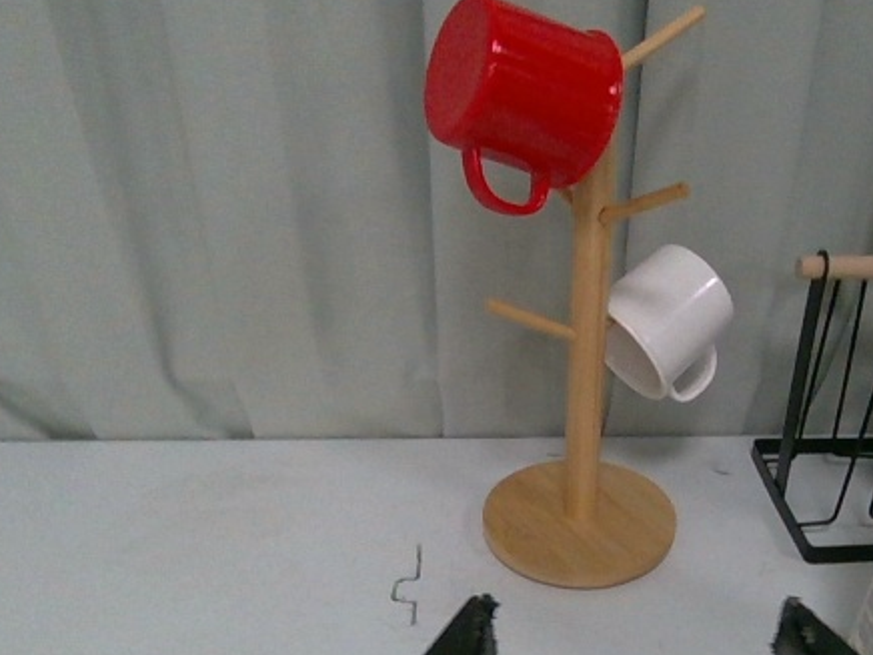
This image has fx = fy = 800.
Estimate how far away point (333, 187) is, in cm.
47.9
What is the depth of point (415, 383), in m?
0.577
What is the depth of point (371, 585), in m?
0.477
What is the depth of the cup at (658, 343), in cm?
47.5
